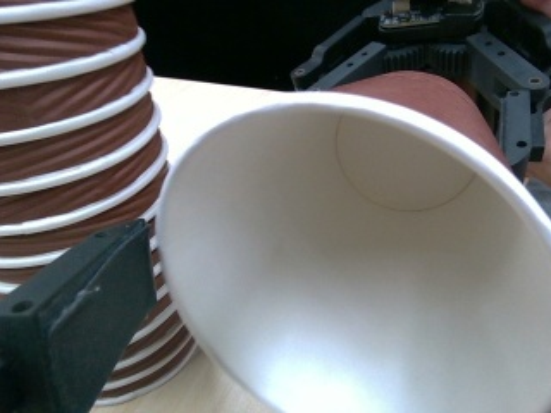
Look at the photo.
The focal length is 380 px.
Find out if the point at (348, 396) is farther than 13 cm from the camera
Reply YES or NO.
NO

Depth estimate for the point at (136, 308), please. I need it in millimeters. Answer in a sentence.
The z-distance from the camera to the point at (136, 308) is 72 mm.

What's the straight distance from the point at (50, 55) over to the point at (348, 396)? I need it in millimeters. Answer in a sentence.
The vector from the point at (50, 55) to the point at (348, 396) has a length of 125 mm.

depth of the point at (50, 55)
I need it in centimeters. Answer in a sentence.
The distance from the camera to the point at (50, 55) is 10.6 cm.

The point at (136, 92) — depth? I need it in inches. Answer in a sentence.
In camera coordinates, the point at (136, 92) has a depth of 5.3 in.

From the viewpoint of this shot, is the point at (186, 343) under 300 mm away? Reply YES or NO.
YES

